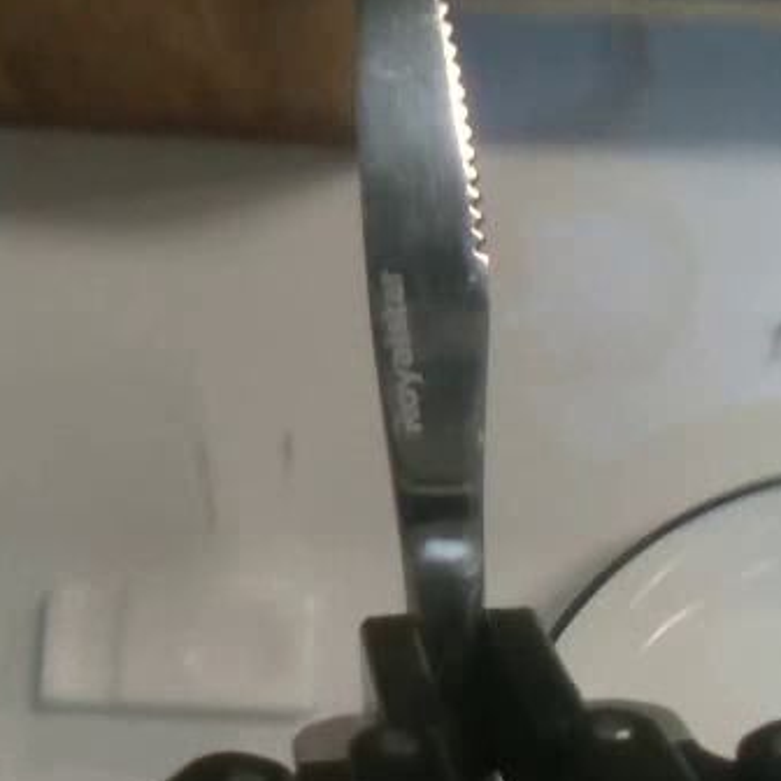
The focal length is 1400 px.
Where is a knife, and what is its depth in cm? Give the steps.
Location: (417, 342)
Edges: (371, 299), (487, 288)
Span in pixels = sqrt((487 - 371)^2 + (299 - 288)^2) = 117 px
Physical span ≈ 1.4 cm
Distance from the camera = focal length * physical span / span in pixels = 1400 * 1.4 / 117 = 16.8 cm
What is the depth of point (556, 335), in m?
0.371
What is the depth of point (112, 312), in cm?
39.1
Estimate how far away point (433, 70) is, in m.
0.162
